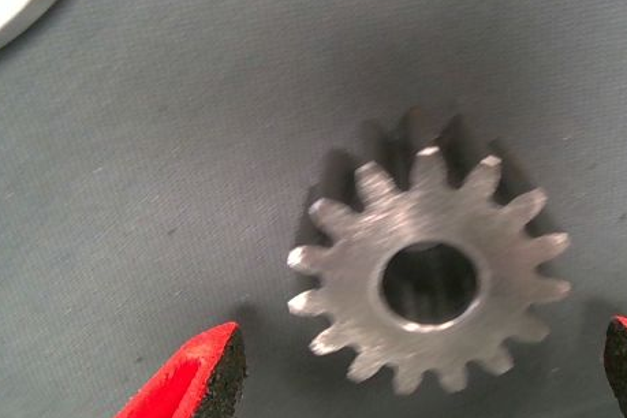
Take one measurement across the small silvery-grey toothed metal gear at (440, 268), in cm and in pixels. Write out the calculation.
True size ≈ 3.5 cm
Edge pixels: (301, 273), (536, 266)
Apparent size = √((536 − 301)² + (273 − 266)²) = 235 px
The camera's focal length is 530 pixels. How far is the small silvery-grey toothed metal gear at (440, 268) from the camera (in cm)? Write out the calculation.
Distance = focal length × true size ÷ apparent size = 530 × 3.5 ÷ 235 = 7.9 cm
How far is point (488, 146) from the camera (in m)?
0.096
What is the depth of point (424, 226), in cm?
7.5
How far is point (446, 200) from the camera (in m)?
0.074
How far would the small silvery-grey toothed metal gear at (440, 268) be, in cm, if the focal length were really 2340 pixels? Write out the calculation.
Distance = focal length × true size ÷ apparent size = 2340 × 3.5 ÷ 235 = 34.9 cm
